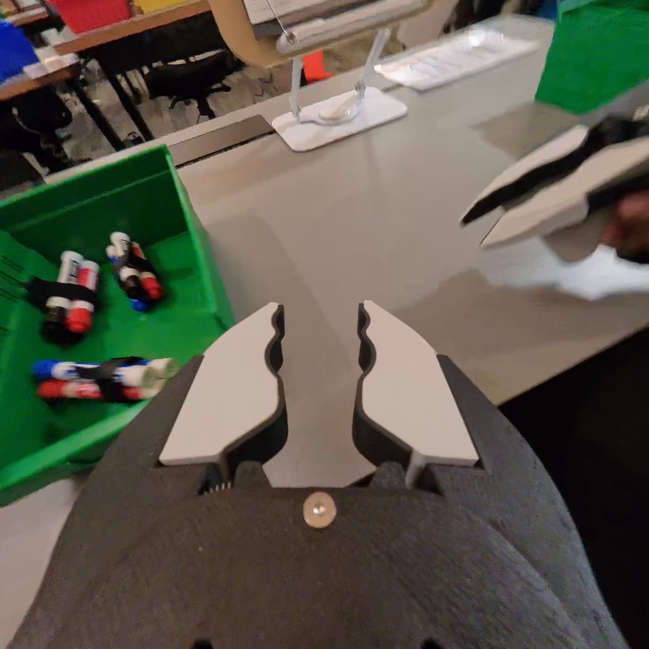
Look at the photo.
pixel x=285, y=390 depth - 24.1 cm
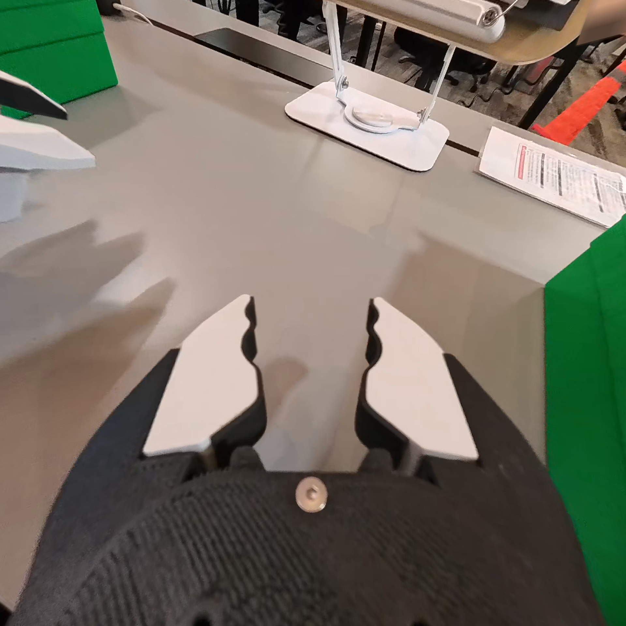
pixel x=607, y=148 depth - 239.1 cm
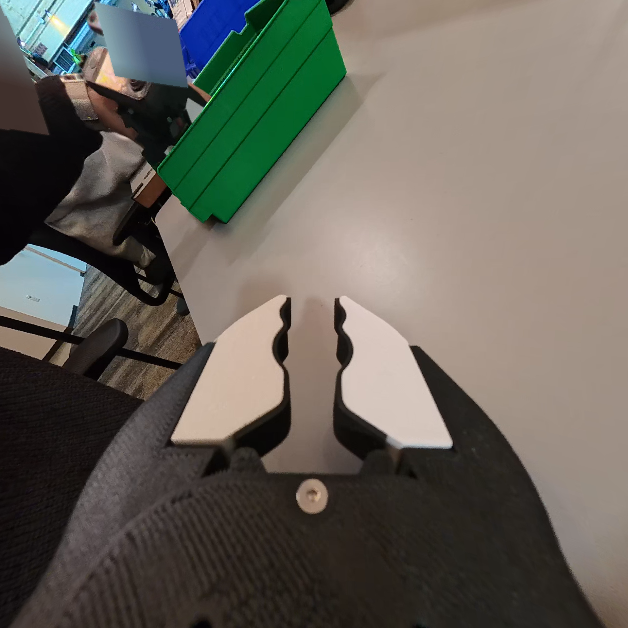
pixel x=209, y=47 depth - 57.9 cm
